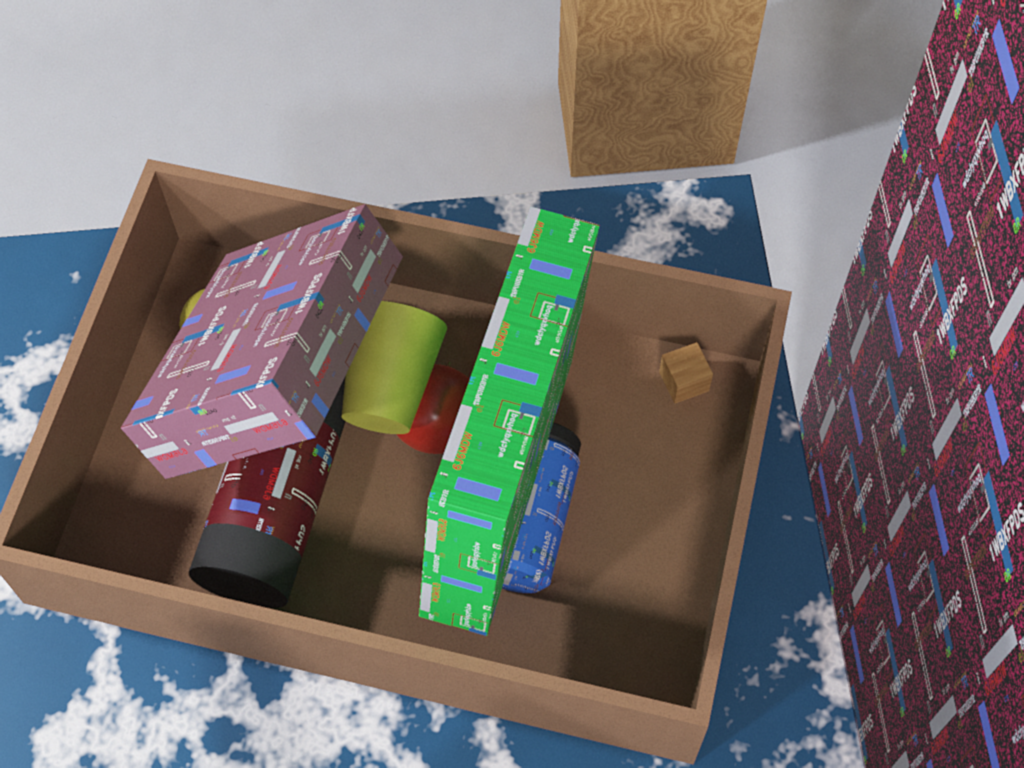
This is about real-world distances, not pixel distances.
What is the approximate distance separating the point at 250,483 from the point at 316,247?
0.684 feet

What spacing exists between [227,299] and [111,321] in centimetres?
14.1

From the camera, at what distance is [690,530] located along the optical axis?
1.466 m

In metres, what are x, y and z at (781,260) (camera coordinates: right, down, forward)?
(0.390, -0.179, 2.367)

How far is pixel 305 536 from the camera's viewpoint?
141.2 centimetres

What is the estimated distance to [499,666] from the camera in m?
1.290

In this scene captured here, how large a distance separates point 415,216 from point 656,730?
50.3cm

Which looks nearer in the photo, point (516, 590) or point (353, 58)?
point (516, 590)

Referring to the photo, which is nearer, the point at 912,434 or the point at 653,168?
the point at 912,434

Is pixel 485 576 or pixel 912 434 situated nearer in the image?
pixel 485 576

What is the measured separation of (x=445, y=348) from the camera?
155.0cm

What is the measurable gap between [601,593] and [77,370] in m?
0.496

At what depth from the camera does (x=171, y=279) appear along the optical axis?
1.586 meters

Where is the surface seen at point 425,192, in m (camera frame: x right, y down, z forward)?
(-0.128, -0.283, 2.422)

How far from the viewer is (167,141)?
8.089 feet

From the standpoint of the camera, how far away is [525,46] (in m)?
2.542

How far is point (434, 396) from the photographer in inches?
56.49
